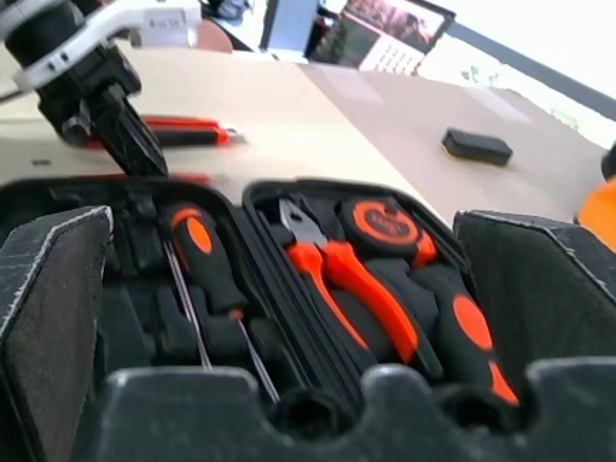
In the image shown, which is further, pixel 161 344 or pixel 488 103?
pixel 488 103

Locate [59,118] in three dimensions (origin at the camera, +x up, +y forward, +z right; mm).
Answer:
(73, 346, -161)

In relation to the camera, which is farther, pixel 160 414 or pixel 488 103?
pixel 488 103

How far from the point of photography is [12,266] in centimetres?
6.5

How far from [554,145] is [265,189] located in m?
0.504

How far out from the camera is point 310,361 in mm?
252

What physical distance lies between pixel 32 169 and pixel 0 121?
74 millimetres

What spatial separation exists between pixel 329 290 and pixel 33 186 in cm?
17.6

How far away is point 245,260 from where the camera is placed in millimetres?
307

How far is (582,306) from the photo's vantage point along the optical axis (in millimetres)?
72

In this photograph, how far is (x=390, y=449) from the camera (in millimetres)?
47

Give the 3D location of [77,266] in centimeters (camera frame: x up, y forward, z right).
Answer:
(-0.5, 8.0, -3.4)

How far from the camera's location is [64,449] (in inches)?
2.71

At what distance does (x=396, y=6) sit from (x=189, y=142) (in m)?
0.668

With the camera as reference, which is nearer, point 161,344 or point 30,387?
point 30,387

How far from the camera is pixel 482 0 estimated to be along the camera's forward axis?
3.238ft

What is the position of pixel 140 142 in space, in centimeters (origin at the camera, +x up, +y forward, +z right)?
(5.7, 35.0, -10.8)

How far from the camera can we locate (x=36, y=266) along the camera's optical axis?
66 millimetres

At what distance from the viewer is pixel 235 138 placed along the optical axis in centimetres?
49.3

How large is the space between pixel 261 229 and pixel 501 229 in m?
0.244

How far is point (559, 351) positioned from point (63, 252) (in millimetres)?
67

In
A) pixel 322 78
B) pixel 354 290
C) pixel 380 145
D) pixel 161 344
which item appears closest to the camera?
pixel 161 344

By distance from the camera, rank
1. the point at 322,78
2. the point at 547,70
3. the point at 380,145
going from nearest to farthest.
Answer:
the point at 380,145
the point at 322,78
the point at 547,70
